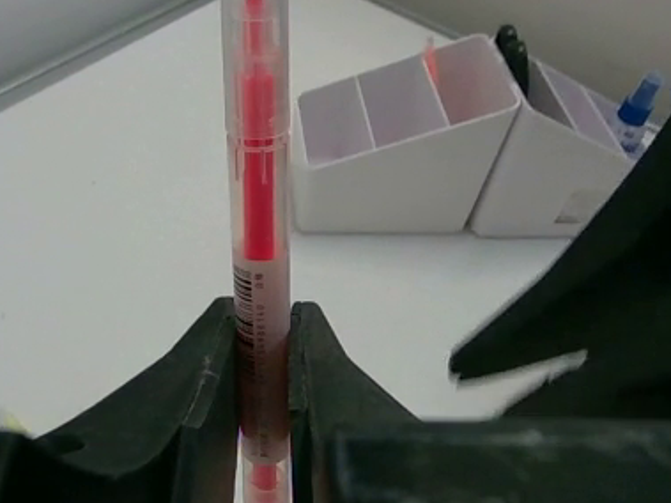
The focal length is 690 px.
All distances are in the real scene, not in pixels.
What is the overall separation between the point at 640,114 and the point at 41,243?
475 mm

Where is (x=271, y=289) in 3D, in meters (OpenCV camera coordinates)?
(-0.011, 0.006, 0.115)

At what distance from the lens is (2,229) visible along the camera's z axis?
512 mm

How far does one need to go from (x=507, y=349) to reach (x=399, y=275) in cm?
34.0

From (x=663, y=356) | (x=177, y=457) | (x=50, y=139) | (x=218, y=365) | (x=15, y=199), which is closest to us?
(x=177, y=457)

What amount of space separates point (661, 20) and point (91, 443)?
81.5cm

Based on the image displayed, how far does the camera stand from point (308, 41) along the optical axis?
748 millimetres

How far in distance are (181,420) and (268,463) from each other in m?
0.05

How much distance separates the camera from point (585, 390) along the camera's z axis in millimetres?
180

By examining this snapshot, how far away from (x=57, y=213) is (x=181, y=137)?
0.445ft

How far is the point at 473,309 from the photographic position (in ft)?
1.74

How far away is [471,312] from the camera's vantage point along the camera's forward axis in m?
0.53

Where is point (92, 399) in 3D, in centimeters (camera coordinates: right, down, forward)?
(-15.5, 9.4, 43.3)

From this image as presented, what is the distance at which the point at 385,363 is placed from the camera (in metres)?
0.48

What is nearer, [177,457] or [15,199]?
[177,457]

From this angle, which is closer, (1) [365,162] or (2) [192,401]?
(2) [192,401]

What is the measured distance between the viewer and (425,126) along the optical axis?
535 mm

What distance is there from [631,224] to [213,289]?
36.8 centimetres

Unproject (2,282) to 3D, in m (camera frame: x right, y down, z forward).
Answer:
(-0.238, 0.022, 0.480)

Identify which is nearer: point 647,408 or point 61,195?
point 647,408

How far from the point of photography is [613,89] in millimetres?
817

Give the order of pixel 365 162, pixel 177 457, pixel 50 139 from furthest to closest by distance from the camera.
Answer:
pixel 50 139 > pixel 365 162 > pixel 177 457

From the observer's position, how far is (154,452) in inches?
2.67
